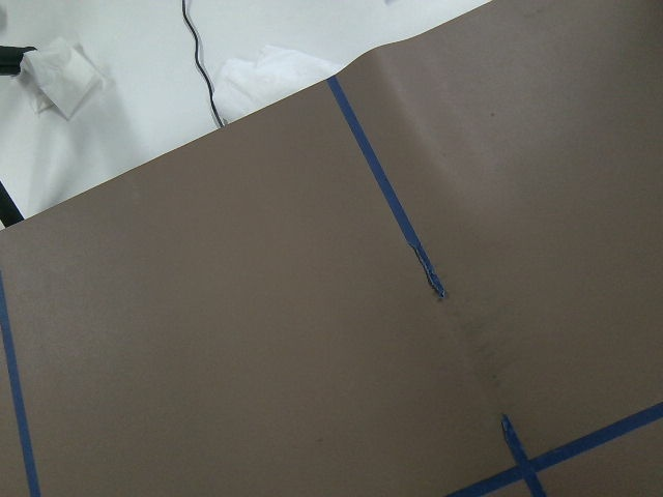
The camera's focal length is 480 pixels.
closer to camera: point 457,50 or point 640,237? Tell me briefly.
Depth-wise, of point 457,50 and point 640,237, the nearer is point 640,237.
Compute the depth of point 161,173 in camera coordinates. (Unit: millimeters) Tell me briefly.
The estimated depth of point 161,173 from the camera is 506 mm.
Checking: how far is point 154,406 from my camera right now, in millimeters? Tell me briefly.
Measured from the camera, point 154,406 is 439 mm away.
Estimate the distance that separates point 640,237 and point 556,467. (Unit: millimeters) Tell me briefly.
Taking depth into account, point 640,237 and point 556,467 are 201 mm apart.
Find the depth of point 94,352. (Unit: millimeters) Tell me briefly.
Point 94,352 has a depth from the camera of 463 mm.
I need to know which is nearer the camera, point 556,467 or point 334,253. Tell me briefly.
Measured from the camera, the closer of point 556,467 and point 334,253 is point 556,467.
